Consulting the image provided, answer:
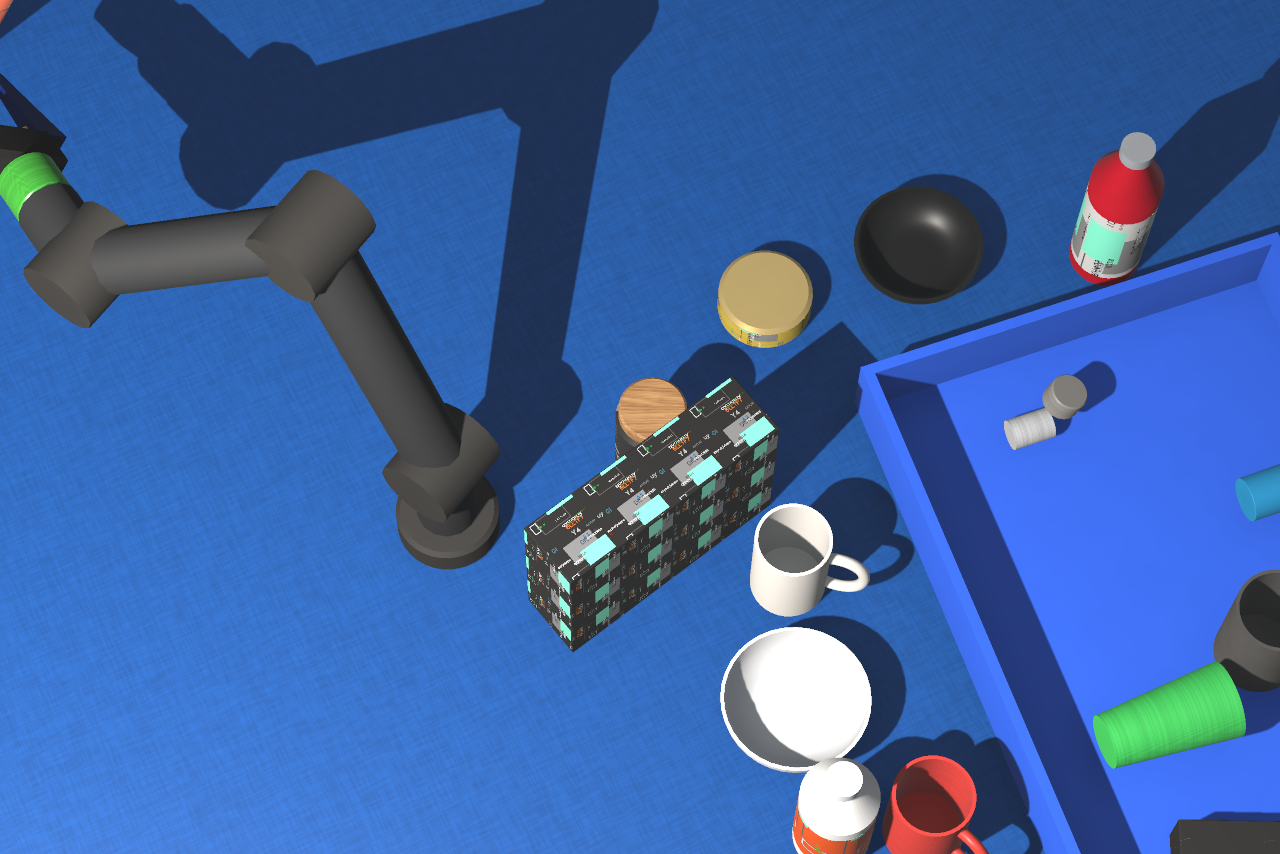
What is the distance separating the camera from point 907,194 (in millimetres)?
2819

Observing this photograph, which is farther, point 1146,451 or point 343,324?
point 1146,451

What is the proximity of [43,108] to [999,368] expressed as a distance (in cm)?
92.0

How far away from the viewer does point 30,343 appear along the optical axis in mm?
2780

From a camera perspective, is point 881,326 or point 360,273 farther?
point 881,326

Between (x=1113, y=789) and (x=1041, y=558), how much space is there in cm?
21.6

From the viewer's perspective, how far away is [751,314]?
2760 mm

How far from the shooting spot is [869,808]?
2.490 m

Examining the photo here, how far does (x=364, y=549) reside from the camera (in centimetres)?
270.3

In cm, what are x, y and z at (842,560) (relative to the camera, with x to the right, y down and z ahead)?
(17.2, 11.3, 261.2)

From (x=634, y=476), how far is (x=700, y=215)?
1.241 feet

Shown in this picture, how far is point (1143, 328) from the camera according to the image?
2794 mm

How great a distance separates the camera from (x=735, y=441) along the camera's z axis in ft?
8.412

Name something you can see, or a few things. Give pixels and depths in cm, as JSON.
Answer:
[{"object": "can", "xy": [765, 299], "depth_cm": 276.6}, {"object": "box", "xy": [651, 513], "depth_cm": 253.7}]

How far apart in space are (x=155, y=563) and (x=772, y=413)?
0.562 meters

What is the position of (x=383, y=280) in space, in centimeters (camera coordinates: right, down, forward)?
(-23.4, -13.4, 280.9)

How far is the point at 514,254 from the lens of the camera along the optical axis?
2821mm
